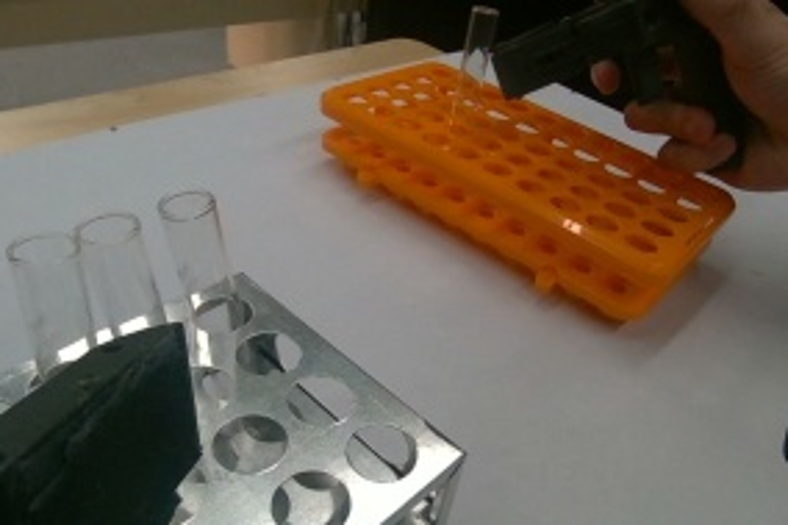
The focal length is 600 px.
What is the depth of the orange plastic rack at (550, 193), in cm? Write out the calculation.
Real size ≈ 24.2 cm
Opposite edges: (322, 96), (688, 265)
Size in the image = √((688 − 322)² + (265 − 96)²) = 403 px
Distance from the camera = focal length × real size / size in the image = 600 × 24.2 / 403 = 36.0 cm
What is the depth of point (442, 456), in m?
0.16
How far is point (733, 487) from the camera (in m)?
0.26
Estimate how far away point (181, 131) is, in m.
0.42
